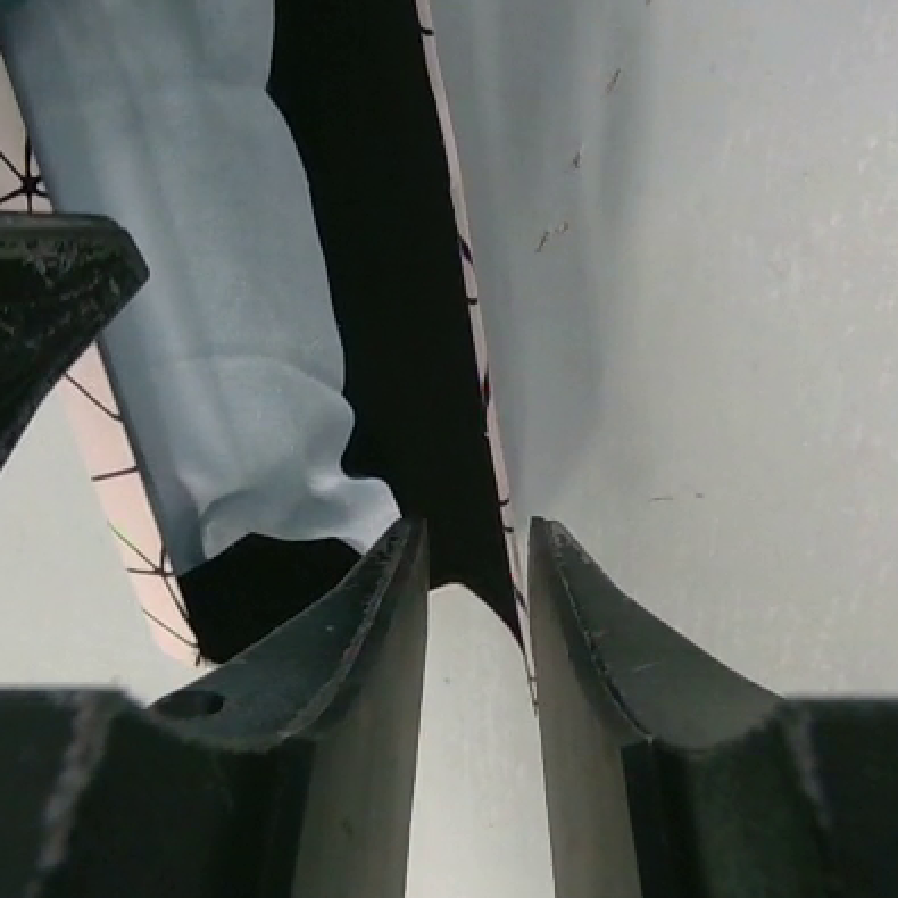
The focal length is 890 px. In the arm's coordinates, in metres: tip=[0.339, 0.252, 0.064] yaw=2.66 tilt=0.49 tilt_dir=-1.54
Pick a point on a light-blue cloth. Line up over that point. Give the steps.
Light-blue cloth: pixel (132, 12)
Spot straight below the gripper: (537, 412)
Error right in the image ~ -0.073 m
Error up in the image ~ 0.079 m
Image right, in the arm's axes = (cos(yaw), sin(yaw)) = (cos(2.66), sin(2.66)) = (-0.886, 0.463)
Image up, in the arm's axes = (-sin(yaw), cos(yaw)) = (-0.463, -0.886)
Move = error right * image right + error up * image up = -0.073 * (-0.886, 0.463) + 0.079 * (-0.463, -0.886) = (0.028, -0.104) m
Target = tip + move = (0.339, 0.252) + (0.028, -0.104) = (0.367, 0.148) m
Length of the move = sqrt(0.028**2 + (-0.104)**2) = 0.108 m
Lined up to begin with (within 0.02 m)? 0.108 >= 0.02, so no
